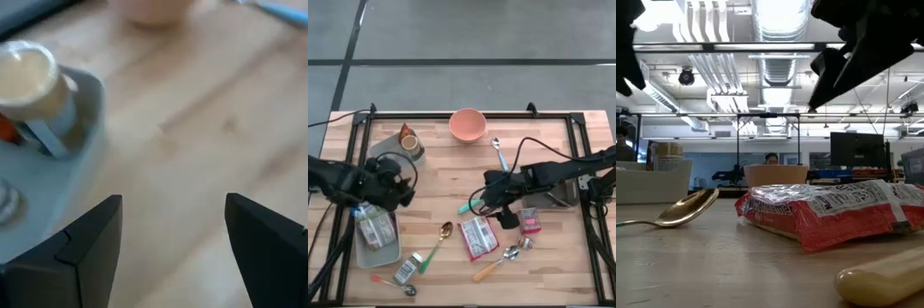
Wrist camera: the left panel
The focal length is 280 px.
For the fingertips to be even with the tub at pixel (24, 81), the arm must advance 11.4 centimetres.
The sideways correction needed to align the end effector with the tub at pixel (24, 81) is 10.3 centimetres left.
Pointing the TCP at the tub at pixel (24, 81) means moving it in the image up.
